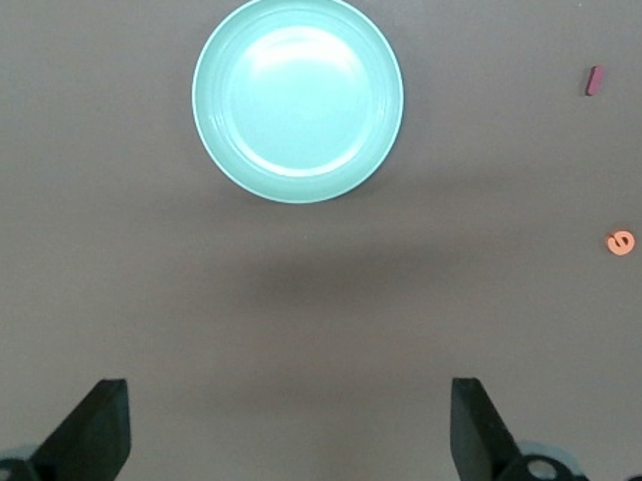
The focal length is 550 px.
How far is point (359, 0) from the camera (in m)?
0.517
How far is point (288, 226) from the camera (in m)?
0.559
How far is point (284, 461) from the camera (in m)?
0.611
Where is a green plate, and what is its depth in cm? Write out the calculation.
Pixel: (298, 86)
Edge pixels: (222, 22), (371, 171)
Size in pixels = √((371 − 222)² + (171 − 22)²) = 211 px
Physical size ≈ 19.6 cm
Distance = focal length × physical size ÷ size in pixels = 550 × 19.6 ÷ 211 = 51.1 cm
